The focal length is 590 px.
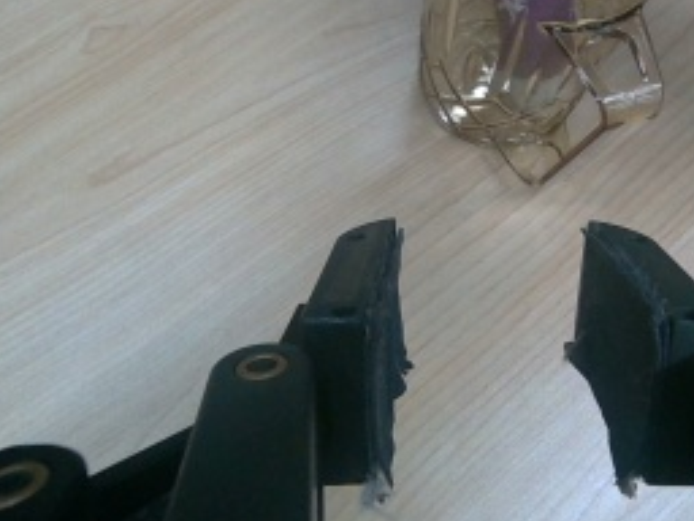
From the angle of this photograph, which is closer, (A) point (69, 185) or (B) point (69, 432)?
(B) point (69, 432)

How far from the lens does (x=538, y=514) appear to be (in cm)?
20.7

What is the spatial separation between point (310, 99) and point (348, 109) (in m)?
0.017

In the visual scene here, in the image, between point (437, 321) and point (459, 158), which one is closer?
point (437, 321)

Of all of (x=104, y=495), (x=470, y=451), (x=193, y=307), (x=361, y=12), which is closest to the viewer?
(x=104, y=495)

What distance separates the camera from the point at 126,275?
0.793 ft

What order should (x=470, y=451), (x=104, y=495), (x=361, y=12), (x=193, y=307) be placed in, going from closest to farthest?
(x=104, y=495), (x=470, y=451), (x=193, y=307), (x=361, y=12)

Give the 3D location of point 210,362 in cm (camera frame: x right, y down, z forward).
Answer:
(-5.0, 3.8, 23.0)

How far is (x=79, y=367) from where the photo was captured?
0.232m

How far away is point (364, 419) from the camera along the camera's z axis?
0.262ft

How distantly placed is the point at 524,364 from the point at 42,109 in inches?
8.82

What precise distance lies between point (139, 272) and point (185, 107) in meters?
0.074

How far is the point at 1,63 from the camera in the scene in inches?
10.71

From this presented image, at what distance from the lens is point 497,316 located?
8.99 inches

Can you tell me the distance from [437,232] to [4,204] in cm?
17.1

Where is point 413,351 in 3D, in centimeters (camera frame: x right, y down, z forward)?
(2.6, 3.5, 22.6)

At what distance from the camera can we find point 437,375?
223 mm

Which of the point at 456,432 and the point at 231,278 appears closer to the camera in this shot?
the point at 456,432

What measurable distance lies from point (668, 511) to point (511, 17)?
7.25 inches

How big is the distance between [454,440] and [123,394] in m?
0.122

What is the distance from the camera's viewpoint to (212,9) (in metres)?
0.276

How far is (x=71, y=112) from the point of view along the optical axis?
264mm

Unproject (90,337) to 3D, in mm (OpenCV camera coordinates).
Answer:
(-94, 29, 235)
